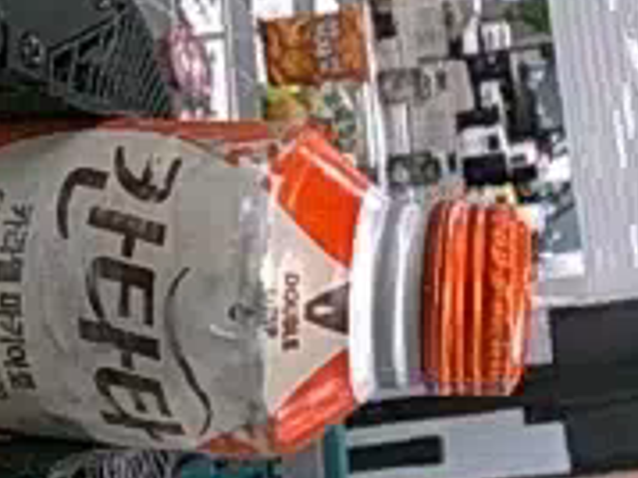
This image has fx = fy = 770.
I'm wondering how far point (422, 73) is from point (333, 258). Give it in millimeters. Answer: 1367 millimeters
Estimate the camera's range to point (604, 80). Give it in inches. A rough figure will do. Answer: 61 inches
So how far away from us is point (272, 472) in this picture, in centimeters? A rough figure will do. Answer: 52 centimeters
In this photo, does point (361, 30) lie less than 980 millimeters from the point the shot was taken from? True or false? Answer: False
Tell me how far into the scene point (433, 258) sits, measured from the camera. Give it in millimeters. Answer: 145 millimeters
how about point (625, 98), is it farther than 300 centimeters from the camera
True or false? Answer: False
